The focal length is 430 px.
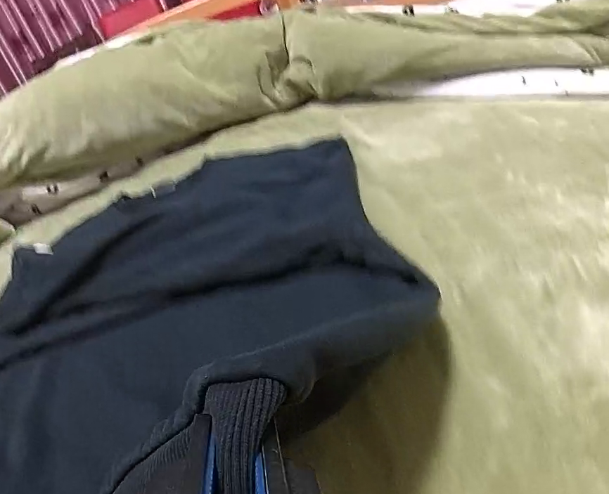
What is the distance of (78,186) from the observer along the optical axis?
0.758 meters

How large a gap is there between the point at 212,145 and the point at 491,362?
23.61 inches

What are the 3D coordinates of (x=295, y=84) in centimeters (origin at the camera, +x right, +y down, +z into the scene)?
(-0.8, -29.5, 75.0)

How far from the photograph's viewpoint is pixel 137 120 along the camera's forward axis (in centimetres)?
70.4

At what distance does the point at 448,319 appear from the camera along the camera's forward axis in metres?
0.297

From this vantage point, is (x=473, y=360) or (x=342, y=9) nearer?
(x=473, y=360)

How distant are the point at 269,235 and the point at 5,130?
2.149 ft

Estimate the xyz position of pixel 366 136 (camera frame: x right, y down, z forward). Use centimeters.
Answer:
(8.9, -15.4, 58.9)

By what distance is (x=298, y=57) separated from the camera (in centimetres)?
73.7

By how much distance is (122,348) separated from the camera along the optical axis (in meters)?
0.366

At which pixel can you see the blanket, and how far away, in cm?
(577, 296), 27.5 cm

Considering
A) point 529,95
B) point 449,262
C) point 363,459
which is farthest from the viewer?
point 529,95

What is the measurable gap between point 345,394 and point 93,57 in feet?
2.741

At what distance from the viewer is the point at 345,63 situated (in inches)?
26.64

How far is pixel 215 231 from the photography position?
0.439 metres

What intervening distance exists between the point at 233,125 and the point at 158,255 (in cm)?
40.8

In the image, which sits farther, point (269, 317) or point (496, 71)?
point (496, 71)

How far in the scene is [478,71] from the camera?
610mm
